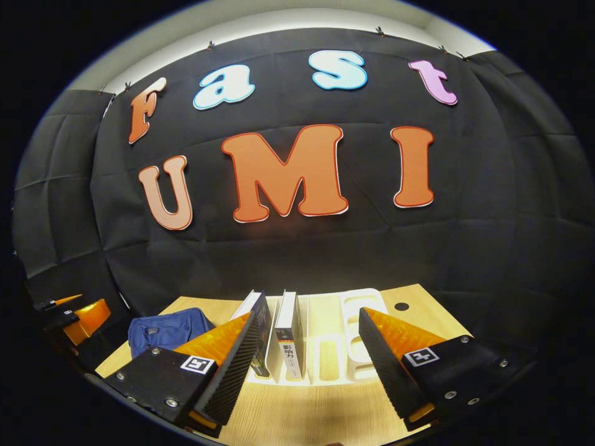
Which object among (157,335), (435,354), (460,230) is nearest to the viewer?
(435,354)

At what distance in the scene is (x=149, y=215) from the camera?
1.969 feet

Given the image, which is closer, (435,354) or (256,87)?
(435,354)

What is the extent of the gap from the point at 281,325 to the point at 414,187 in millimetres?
589

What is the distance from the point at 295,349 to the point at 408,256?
1.810ft

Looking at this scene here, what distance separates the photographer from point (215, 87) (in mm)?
477

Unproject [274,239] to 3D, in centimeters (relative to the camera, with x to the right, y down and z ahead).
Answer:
(-7.5, 6.0, 63.8)

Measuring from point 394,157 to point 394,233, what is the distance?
286mm

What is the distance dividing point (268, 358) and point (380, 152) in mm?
676

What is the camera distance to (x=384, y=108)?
483 mm

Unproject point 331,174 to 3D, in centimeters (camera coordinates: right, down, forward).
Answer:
(9.8, -16.1, 55.9)

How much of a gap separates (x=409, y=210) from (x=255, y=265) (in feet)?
1.865

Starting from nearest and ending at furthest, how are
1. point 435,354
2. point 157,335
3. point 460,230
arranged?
point 435,354, point 157,335, point 460,230

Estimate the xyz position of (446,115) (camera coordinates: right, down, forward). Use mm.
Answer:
(545, -457, 466)

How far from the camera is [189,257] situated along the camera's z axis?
2.194 feet

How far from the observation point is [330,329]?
0.483 meters

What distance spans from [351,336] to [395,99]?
30.01 inches

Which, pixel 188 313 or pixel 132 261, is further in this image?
pixel 132 261

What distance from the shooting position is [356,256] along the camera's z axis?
649mm

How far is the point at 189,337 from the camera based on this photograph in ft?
1.313

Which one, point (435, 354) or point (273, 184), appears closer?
point (435, 354)

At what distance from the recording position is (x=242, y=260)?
66.8 centimetres

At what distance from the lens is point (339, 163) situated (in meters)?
0.548
